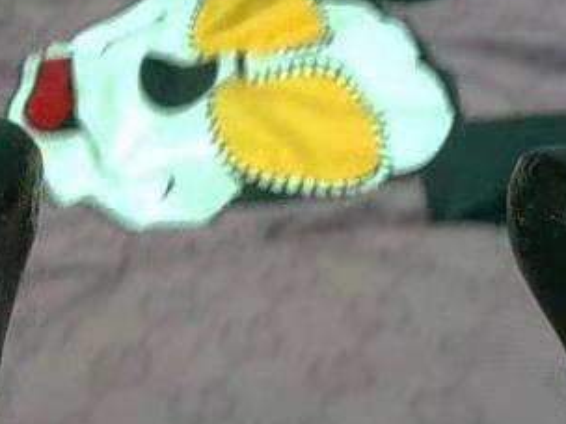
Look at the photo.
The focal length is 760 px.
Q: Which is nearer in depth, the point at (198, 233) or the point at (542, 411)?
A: the point at (542, 411)
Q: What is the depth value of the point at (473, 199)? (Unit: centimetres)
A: roughly 26.2 cm
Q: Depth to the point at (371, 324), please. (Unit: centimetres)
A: roughly 21.7 cm
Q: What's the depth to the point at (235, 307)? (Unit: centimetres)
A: roughly 22.3 cm
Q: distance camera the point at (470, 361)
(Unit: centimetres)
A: roughly 20.7 cm
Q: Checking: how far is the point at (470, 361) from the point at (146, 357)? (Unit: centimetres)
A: roughly 8.6 cm
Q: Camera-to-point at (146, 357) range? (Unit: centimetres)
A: roughly 21.1 cm
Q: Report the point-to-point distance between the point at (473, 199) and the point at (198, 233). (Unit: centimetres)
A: roughly 9.3 cm
